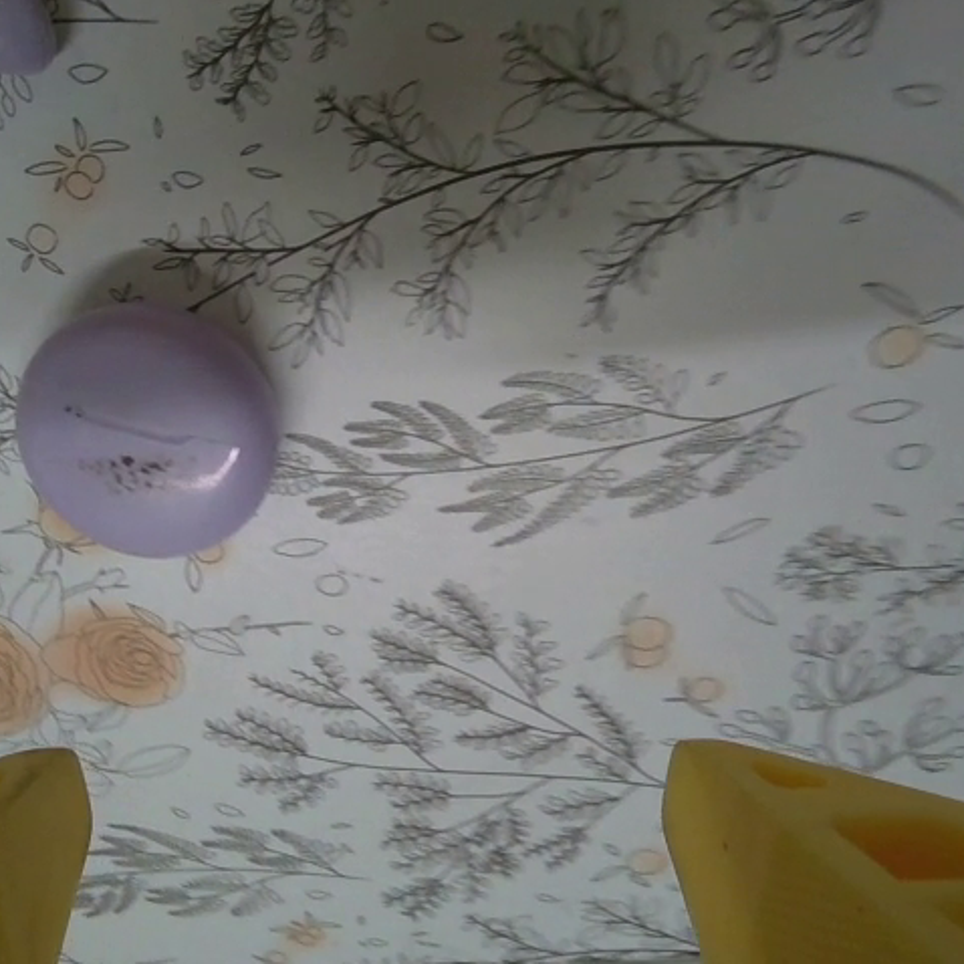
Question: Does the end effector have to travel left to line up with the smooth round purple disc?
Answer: Yes.

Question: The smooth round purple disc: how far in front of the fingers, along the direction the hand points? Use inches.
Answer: 2.3

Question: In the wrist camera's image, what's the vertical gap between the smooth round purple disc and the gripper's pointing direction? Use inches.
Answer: 0.8 up

